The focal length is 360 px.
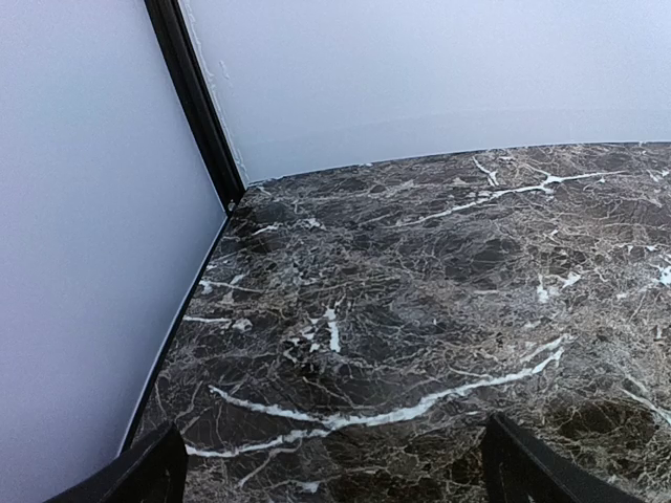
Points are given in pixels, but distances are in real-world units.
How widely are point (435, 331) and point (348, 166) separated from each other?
268 millimetres

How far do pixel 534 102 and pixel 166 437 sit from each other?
0.483 m

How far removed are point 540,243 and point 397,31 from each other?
27.9 cm

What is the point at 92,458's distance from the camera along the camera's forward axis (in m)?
0.191

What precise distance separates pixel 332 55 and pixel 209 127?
180 mm

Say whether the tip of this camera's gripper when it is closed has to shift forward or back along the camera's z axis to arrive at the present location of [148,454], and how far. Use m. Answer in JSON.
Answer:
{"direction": "back", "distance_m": 0.021}

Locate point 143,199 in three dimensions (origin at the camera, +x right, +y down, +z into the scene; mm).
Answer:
(-181, -53, 321)

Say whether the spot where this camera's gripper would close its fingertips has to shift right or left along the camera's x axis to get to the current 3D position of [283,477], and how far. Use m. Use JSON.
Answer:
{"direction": "left", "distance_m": 0.026}

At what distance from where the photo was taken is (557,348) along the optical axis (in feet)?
0.602

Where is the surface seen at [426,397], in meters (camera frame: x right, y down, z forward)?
(0.056, 0.081, 0.186)

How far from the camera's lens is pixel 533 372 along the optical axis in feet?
0.582

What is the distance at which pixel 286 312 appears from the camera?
26.4cm

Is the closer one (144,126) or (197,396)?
(197,396)

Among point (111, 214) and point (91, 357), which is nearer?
point (91, 357)

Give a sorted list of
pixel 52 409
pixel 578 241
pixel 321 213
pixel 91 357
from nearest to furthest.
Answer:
pixel 52 409 < pixel 91 357 < pixel 578 241 < pixel 321 213

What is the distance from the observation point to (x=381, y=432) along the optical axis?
0.176 metres

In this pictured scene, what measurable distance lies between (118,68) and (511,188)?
0.413 m

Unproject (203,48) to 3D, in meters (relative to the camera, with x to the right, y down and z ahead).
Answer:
(-0.155, -0.257, 0.385)

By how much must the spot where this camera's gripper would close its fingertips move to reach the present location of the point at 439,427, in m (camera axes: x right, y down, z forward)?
(0.058, 0.039, 0.078)

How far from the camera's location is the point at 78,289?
225 millimetres

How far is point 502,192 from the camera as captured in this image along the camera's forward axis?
1.049ft

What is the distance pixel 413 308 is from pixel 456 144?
0.276 meters

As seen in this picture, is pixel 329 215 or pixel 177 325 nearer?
pixel 177 325

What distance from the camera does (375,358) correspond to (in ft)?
0.706

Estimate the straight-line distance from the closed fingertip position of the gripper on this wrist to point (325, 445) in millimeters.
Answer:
99

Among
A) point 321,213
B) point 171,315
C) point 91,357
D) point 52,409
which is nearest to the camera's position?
point 52,409

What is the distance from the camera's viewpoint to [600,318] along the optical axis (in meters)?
0.188
